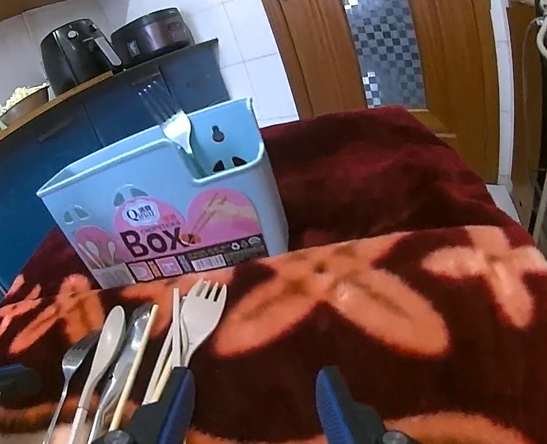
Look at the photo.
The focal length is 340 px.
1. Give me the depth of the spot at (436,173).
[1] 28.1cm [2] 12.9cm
1
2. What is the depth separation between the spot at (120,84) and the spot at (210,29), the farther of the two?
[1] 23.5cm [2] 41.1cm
2
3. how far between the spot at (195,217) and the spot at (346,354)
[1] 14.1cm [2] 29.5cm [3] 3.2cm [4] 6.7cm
1
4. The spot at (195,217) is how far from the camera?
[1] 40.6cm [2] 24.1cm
2
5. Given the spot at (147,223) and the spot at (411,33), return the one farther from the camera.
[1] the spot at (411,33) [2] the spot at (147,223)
1
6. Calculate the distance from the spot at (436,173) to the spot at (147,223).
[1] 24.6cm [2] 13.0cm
1
